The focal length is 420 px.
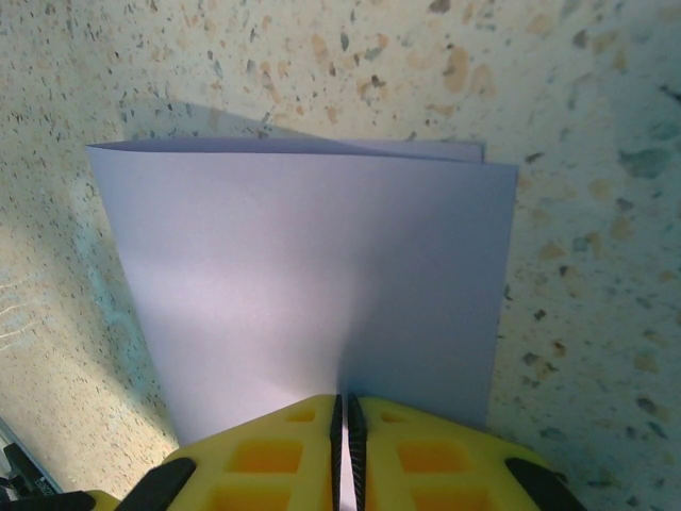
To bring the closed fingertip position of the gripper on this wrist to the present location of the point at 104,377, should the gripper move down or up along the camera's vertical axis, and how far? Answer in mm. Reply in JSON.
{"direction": "down", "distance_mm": 20}

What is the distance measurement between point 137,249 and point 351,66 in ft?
0.28

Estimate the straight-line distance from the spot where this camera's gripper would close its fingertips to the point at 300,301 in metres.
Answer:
0.03

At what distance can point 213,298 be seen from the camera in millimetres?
107

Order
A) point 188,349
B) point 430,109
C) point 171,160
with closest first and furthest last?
point 430,109
point 171,160
point 188,349

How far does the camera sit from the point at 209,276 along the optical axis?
0.10 metres

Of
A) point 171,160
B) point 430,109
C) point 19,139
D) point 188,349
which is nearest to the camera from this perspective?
point 430,109

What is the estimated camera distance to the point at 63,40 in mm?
116

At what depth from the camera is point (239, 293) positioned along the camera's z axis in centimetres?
10.0

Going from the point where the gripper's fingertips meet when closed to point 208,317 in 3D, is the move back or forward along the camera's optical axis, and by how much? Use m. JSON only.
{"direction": "forward", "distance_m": 0.018}

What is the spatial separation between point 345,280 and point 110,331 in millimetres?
131

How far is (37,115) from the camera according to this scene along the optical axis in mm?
142

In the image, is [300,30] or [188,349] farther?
[188,349]

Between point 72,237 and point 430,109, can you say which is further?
point 72,237

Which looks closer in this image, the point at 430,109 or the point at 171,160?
the point at 430,109

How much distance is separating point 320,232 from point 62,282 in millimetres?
160

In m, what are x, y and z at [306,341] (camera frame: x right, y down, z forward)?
(-0.008, 0.018, 0.093)

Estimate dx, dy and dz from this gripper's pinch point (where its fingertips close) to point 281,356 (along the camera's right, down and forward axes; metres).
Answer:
(-0.016, -0.012, 0.007)

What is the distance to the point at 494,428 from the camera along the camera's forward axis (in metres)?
0.07

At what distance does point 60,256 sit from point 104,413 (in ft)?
0.29

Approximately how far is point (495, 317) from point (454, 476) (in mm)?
24

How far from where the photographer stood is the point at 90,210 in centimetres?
14.1

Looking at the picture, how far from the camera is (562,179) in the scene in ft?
0.18

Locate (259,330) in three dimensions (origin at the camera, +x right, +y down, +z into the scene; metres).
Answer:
(-0.020, 0.017, 0.101)

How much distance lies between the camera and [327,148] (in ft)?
0.24

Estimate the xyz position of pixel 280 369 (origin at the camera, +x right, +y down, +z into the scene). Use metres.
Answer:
(-0.015, 0.027, 0.102)
